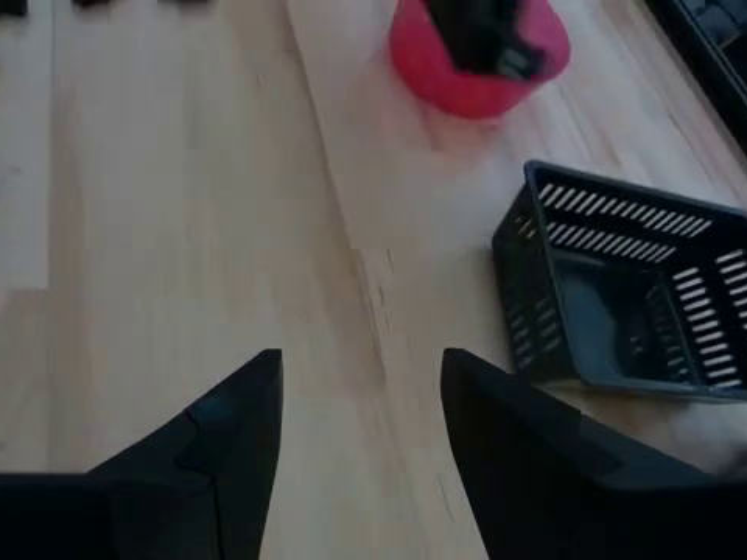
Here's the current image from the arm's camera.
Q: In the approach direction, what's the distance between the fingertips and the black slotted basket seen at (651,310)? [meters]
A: 0.180 meters
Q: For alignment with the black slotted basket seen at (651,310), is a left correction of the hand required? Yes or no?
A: No
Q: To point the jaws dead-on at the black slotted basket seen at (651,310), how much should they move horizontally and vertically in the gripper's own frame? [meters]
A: 0.192 meters right, 0.066 meters down
